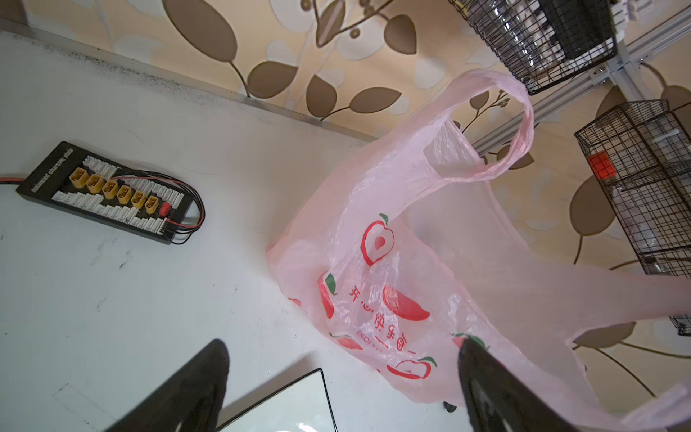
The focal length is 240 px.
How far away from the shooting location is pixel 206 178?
360 mm

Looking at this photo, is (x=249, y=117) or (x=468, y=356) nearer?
(x=468, y=356)

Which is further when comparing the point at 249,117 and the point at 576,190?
the point at 576,190

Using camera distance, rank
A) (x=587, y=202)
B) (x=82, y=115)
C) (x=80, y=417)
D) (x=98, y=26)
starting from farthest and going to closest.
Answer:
1. (x=587, y=202)
2. (x=98, y=26)
3. (x=82, y=115)
4. (x=80, y=417)

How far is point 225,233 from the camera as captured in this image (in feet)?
1.150

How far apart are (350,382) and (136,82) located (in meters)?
0.532

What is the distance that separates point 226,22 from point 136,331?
0.398m

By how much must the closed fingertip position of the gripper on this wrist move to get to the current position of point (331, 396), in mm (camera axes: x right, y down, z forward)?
(-19, 201, 263)

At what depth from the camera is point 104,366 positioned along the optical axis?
0.245 metres

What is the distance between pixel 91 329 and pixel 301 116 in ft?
1.475

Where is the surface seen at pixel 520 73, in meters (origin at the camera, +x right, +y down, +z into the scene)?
(0.223, -0.168, 0.305)

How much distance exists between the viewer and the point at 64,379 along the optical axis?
0.751ft

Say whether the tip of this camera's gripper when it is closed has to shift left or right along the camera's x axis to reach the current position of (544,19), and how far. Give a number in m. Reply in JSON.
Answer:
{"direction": "right", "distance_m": 0.209}

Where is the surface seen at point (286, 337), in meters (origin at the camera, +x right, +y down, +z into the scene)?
(-0.085, 0.166, 0.349)

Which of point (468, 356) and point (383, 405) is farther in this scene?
point (383, 405)

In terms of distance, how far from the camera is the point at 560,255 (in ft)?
2.001

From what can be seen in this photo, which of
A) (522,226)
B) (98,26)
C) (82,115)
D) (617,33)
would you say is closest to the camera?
(617,33)

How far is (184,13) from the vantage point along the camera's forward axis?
334mm

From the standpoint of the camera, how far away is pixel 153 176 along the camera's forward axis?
0.309 meters

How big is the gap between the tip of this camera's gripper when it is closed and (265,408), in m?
0.285

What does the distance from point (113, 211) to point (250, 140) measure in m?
0.214

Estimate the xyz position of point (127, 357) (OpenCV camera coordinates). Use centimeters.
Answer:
(-23.2, 14.2, 25.6)

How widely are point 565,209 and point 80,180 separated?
91.4 cm

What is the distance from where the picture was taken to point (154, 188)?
30.5 cm

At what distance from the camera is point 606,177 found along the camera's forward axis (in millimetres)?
459

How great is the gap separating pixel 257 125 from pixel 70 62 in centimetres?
23.9

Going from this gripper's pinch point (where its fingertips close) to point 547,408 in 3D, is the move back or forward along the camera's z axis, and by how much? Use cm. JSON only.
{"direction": "back", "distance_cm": 3.1}
